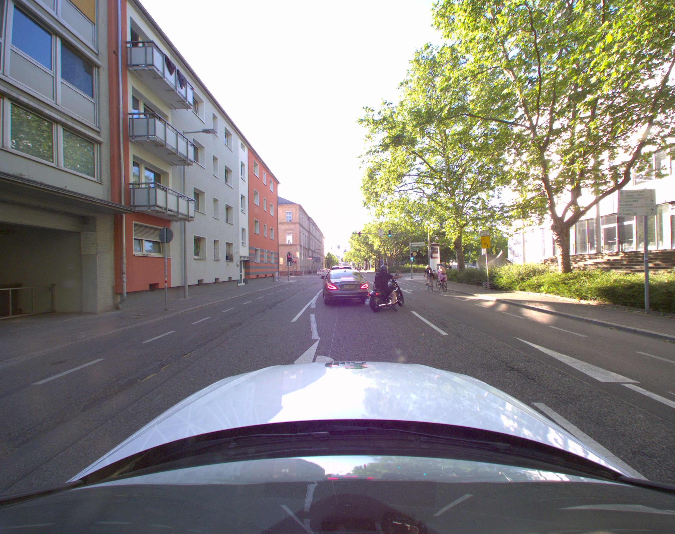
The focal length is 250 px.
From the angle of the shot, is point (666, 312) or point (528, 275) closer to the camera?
point (666, 312)

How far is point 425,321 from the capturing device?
6.98 metres

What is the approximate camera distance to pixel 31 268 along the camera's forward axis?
29.8 ft

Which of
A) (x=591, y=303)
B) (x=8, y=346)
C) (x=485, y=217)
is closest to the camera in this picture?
(x=8, y=346)

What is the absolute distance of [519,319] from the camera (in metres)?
7.14

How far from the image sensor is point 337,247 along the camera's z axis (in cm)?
5186

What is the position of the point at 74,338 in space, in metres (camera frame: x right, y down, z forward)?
(-6.48, 1.73, 6.12)

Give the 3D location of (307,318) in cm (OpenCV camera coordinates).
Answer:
(-107, 159, 772)

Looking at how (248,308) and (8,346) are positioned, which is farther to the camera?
(248,308)

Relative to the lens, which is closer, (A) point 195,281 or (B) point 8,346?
(B) point 8,346

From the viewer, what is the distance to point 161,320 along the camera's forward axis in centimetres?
824

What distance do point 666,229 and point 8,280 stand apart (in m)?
36.2

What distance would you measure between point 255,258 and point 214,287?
19.1 feet

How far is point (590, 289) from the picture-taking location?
912cm

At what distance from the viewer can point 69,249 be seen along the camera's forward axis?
9.07m

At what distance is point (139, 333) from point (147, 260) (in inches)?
223

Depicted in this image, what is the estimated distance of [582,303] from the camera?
9120 millimetres

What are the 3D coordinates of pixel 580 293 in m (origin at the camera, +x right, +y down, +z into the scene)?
(9.02, 1.04, 9.56)

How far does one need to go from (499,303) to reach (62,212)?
16.2 metres

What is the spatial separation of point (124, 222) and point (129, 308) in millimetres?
3307

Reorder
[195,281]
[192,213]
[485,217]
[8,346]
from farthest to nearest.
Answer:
[485,217]
[195,281]
[192,213]
[8,346]

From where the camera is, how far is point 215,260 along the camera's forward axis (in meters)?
16.5

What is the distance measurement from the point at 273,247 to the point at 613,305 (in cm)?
2752
